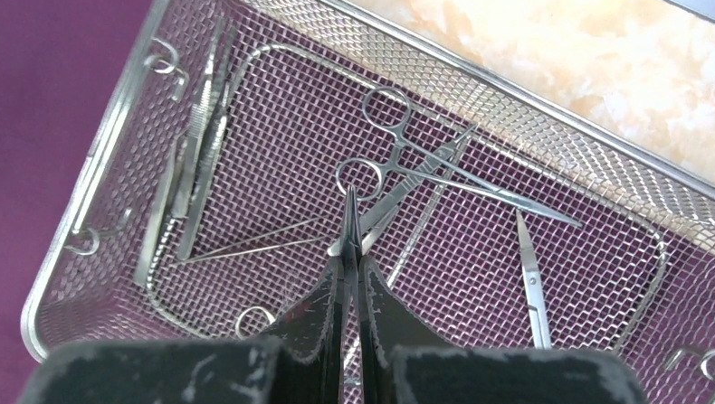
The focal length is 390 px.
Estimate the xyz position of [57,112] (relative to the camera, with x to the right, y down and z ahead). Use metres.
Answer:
(-0.218, -0.065, 0.287)

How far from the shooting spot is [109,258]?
26.0 centimetres

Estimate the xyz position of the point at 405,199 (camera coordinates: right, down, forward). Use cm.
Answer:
(3.2, -0.2, 26.1)

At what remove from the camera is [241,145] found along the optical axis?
269mm

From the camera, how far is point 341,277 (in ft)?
0.387

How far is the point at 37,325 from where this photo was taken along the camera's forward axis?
220 millimetres

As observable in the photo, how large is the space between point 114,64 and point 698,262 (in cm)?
41.0

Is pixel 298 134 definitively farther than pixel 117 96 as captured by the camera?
Yes

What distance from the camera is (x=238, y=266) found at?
271mm

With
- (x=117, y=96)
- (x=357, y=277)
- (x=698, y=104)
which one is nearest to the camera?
(x=357, y=277)

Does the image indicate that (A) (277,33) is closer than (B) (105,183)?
No

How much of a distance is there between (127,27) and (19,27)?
0.082 m

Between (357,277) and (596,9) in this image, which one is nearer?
(357,277)

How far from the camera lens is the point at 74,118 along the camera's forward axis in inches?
11.24

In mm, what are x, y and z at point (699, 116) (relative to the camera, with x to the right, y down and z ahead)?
(215, -54, 240)

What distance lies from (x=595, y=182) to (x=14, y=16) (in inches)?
16.47

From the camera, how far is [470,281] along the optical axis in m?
0.257

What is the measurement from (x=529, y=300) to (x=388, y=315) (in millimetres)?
193

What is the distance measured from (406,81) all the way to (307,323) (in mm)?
202

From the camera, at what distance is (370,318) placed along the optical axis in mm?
87

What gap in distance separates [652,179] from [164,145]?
289mm

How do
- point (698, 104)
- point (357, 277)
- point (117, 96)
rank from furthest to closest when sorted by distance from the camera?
1. point (698, 104)
2. point (117, 96)
3. point (357, 277)

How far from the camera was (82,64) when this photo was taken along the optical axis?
0.283 metres
